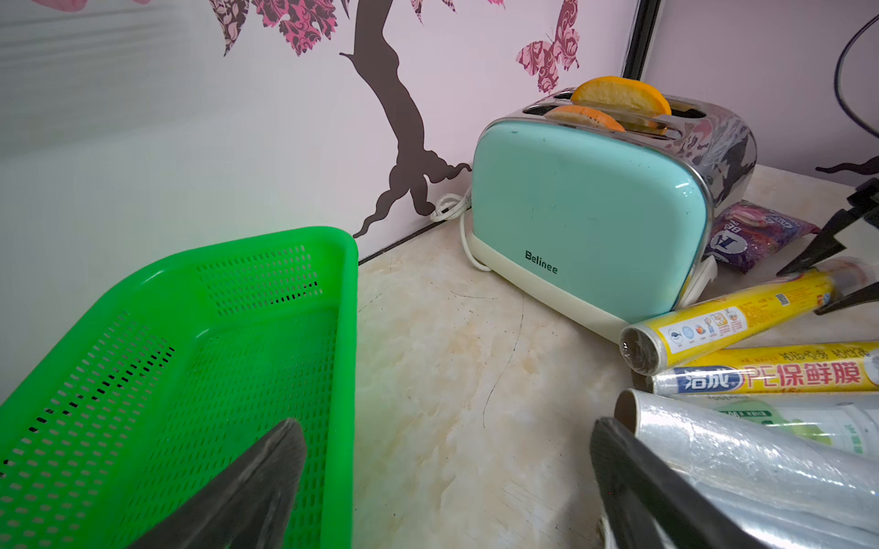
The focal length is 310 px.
Input: How much space is there between your fingertips and the green basket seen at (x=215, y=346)?
(1) 15.5 inches
(2) 28.1 inches
(3) 91.6 inches
(4) 50.7 inches
Output: 1
Input: Quick one: is the toaster leftward of the tool tip?
(1) Yes
(2) No
Output: 2
Input: what depth is the toaster at
(1) 6.3 inches
(2) 18.8 inches
(3) 10.9 inches
(4) 32.5 inches
Output: 3
Input: Please report the up or down distance, in the wrist camera image, between the gripper's pointing line and the toaster.
Output: Up: 0.3 inches.
